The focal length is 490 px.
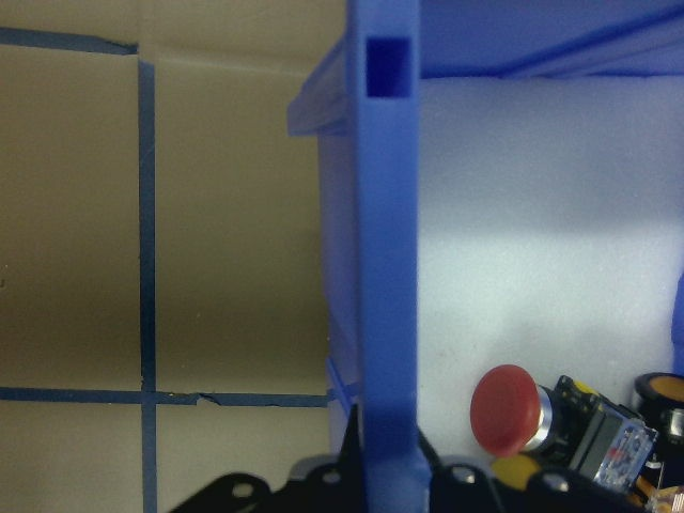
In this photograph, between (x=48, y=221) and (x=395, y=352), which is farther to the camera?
(x=48, y=221)

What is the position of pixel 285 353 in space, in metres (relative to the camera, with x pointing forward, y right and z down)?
(0.362, -0.044, 0.071)

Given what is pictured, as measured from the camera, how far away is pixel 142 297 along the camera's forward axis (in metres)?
0.344

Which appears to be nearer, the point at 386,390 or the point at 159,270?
the point at 386,390

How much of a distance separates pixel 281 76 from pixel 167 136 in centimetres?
8.5

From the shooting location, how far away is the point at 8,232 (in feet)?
1.073

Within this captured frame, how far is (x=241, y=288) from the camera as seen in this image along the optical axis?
35.0 centimetres

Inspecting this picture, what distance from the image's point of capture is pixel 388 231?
0.102 m

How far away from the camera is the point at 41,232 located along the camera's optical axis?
1.080ft

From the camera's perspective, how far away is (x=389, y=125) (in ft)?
0.317

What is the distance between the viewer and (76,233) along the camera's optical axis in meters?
0.332

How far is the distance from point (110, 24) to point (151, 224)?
0.128 m

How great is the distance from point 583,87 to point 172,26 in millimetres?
248

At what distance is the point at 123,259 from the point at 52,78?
12.2 cm

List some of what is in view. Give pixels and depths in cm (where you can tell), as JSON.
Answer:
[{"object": "wall", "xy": [387, 266], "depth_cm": 10.4}, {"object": "red mushroom button", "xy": [508, 410]}]

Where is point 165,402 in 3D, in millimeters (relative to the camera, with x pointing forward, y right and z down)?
(361, -132, 107)

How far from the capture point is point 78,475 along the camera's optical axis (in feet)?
1.200

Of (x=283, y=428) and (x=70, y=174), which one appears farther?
(x=283, y=428)
